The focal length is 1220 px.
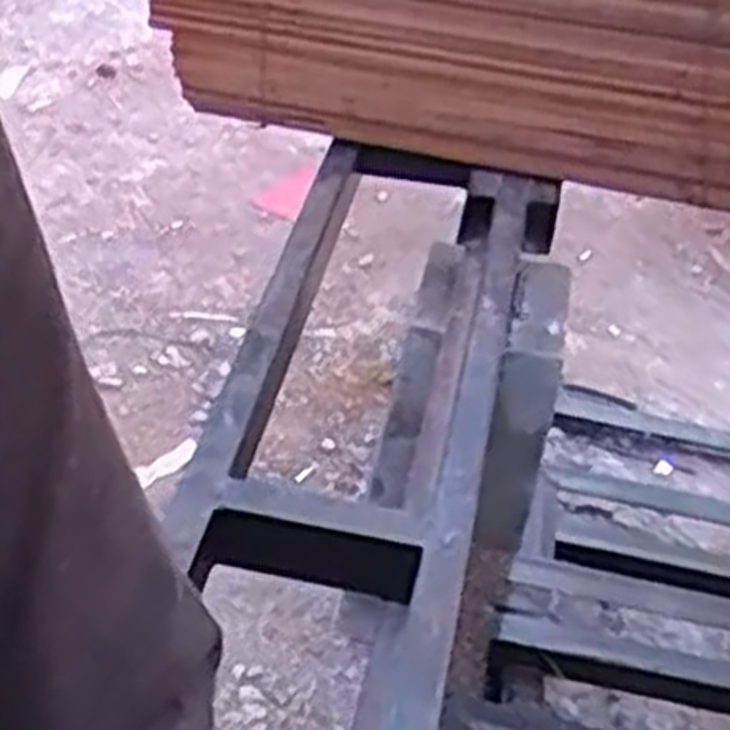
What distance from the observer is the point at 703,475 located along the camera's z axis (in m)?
1.917

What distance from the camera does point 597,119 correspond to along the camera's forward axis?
1.144 m

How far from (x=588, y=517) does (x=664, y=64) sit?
2.795 feet

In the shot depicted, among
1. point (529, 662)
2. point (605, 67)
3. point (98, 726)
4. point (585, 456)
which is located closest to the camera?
point (98, 726)

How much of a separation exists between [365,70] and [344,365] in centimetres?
90.0

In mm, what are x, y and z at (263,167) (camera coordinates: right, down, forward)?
(-210, -409, 2525)

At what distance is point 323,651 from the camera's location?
1.548 meters

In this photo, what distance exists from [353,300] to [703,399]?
2.060ft

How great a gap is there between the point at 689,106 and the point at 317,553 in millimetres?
558

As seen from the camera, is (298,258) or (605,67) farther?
(605,67)

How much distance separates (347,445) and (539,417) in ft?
1.859

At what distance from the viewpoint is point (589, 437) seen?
1.917 meters

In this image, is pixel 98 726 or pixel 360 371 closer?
pixel 98 726

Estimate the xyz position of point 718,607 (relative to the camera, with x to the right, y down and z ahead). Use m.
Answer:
(0.373, 0.256, 1.300)

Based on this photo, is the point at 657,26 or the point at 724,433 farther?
the point at 724,433

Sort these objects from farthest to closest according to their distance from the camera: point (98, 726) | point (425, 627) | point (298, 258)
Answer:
point (298, 258) → point (425, 627) → point (98, 726)

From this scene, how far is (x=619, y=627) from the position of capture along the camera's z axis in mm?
1584

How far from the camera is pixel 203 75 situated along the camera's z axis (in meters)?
1.194

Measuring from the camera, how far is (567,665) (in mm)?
1386

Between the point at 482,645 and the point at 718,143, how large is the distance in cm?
54.8

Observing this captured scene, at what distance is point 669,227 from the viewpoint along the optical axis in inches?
103.89

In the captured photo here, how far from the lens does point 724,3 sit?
1.088m

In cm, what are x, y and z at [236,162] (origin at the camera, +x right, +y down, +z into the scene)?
(-26.7, -42.1, 253.3)
